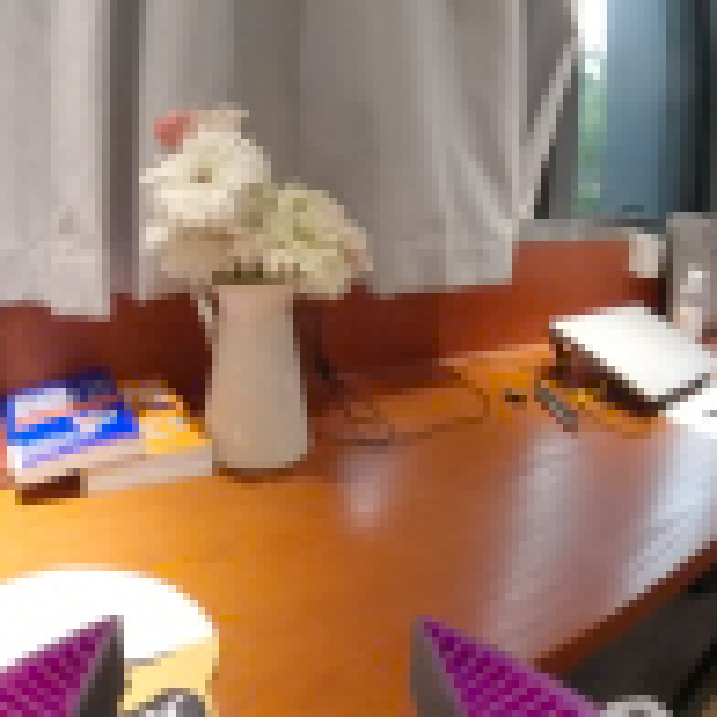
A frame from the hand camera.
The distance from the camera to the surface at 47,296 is 71 centimeters.
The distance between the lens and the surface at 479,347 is 118 centimeters.
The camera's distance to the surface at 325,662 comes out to 46 centimeters.
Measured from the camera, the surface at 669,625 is 150 centimeters away.
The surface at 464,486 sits 73 centimeters from the camera.
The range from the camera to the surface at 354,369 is 104 centimeters.
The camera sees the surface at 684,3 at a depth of 139 centimeters.
